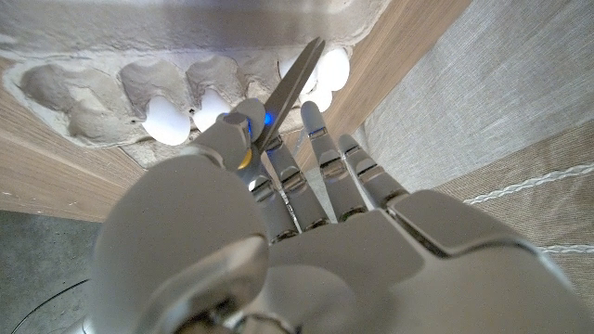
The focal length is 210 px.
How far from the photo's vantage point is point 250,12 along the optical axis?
17.8 centimetres

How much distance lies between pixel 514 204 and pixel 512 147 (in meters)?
0.102

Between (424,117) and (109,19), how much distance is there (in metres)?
0.550

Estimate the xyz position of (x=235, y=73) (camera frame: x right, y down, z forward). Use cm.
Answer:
(-5.8, -9.1, 21.0)

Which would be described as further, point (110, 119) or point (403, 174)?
point (403, 174)

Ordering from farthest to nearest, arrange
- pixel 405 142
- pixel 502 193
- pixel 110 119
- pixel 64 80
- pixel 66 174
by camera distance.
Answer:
1. pixel 405 142
2. pixel 502 193
3. pixel 66 174
4. pixel 110 119
5. pixel 64 80

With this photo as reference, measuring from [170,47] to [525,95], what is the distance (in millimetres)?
480

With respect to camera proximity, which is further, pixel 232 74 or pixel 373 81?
pixel 373 81

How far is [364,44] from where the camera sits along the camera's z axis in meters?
0.306

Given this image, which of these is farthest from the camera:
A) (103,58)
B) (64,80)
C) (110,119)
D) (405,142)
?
(405,142)

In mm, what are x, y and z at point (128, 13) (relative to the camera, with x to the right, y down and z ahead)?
(-110, -98, 139)

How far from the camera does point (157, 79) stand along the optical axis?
0.189 m

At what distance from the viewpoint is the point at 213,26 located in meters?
0.166

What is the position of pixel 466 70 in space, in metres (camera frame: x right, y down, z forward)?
(0.319, -0.170, 0.380)

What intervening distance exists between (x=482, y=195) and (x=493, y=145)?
0.340 ft

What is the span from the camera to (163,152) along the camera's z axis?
23.0 cm

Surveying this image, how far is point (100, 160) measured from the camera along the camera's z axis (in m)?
0.269

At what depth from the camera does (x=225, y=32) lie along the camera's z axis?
172mm

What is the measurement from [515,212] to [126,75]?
0.610m

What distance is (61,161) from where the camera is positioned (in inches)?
9.52

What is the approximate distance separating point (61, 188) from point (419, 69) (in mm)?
661

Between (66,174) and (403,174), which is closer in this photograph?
(66,174)

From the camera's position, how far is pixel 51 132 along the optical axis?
0.663 feet
